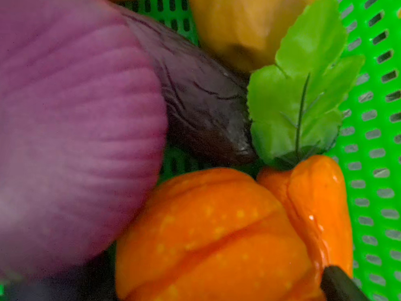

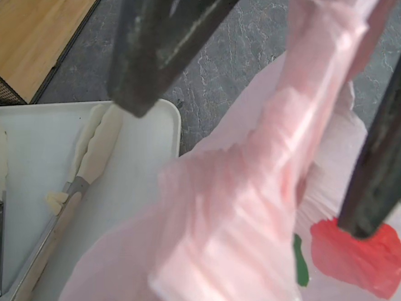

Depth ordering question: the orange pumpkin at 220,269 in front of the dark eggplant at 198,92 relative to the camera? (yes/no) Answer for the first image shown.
Yes

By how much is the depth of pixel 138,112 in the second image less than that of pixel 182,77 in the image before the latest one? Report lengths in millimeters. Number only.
26

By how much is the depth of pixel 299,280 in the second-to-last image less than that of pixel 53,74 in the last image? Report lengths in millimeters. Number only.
370

